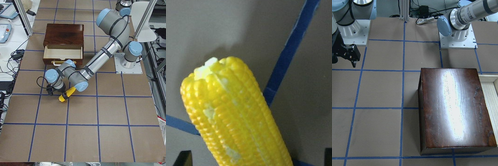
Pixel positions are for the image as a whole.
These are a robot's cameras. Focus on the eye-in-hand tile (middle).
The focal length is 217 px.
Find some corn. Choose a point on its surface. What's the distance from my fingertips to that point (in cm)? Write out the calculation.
Where the fingertips would meet: at (256, 154), depth ≈ 16.0 cm
Corn: at (238, 127), depth ≈ 13.3 cm
Ahead = object depth - fingertip depth = 13.3 - 16.0 = -2.7 cm
Right of the fingertips ≈ -1.3 cm
Down from the fingertips ≈ -2.6 cm
Distance = √(ahead² + right² + down²) = √((-2.7)² + (-1.3)² + (-2.6)²) = 4.0 cm
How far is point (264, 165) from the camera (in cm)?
14.4
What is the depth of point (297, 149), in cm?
19.3
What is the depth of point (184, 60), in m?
0.172
